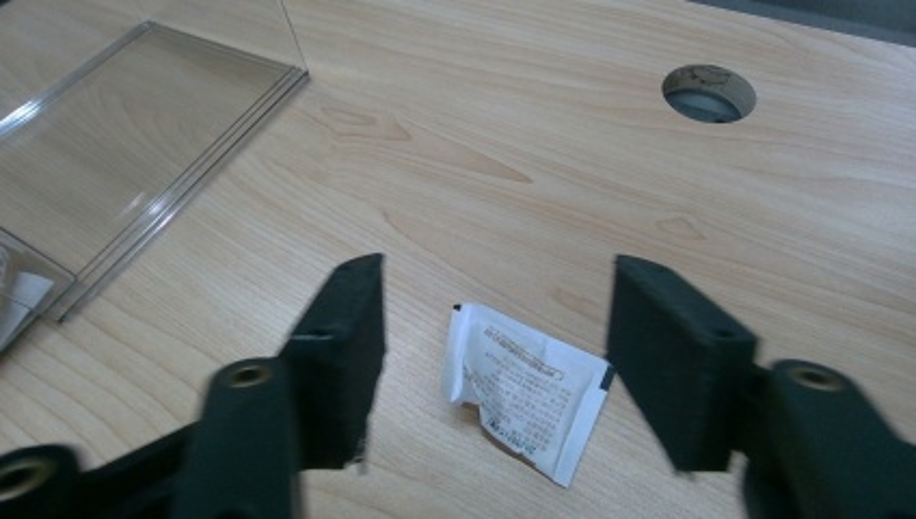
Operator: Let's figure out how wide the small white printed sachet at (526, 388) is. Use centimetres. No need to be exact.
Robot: approx. 6 centimetres
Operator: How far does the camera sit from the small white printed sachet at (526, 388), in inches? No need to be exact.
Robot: approx. 7 inches
